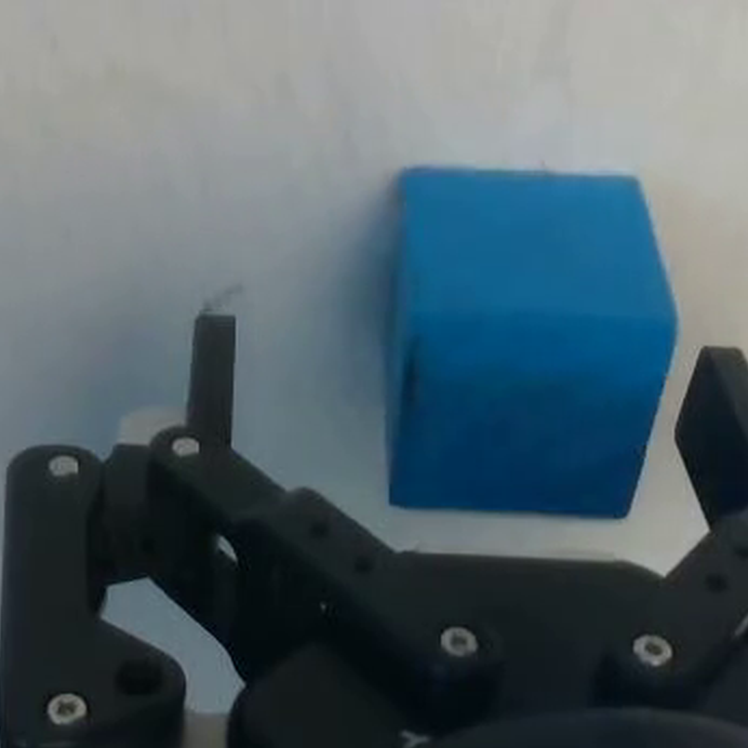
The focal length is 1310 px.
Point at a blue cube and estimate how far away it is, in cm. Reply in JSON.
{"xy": [535, 318], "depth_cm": 23.3}
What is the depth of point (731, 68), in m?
0.252
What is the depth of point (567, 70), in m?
0.254
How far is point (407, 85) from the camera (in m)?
0.257
